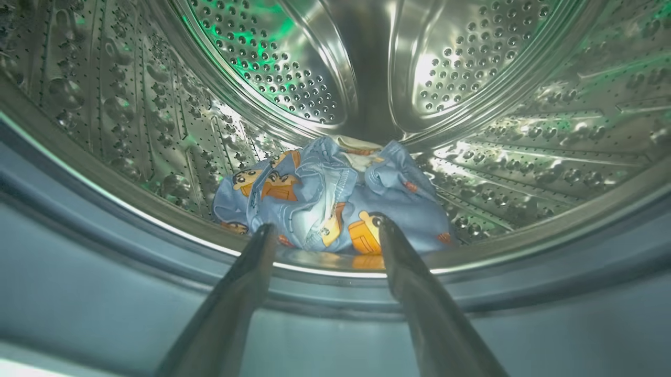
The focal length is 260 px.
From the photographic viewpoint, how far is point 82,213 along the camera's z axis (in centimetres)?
13.7

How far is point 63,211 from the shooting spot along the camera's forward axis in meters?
0.13

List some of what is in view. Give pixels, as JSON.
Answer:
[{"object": "clothes", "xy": [325, 178]}]
